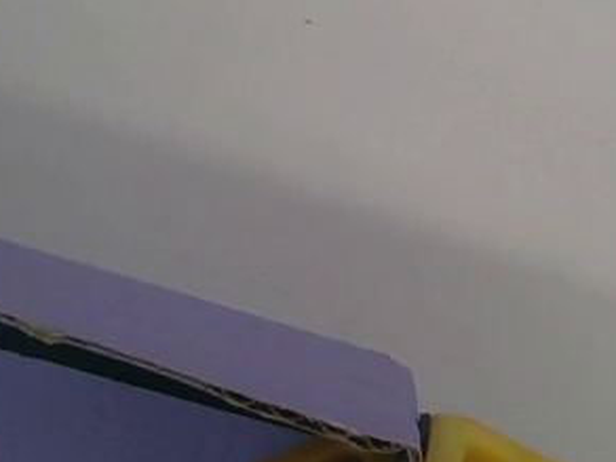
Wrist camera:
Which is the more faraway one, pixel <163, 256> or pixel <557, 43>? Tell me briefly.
As for pixel <163, 256> and pixel <557, 43>, the farther away is pixel <557, 43>.
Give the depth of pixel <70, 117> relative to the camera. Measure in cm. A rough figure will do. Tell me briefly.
In this image, the depth of pixel <70, 117> is roughly 25 cm.
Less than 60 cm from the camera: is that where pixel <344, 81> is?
Yes.
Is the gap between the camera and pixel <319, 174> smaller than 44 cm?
Yes.
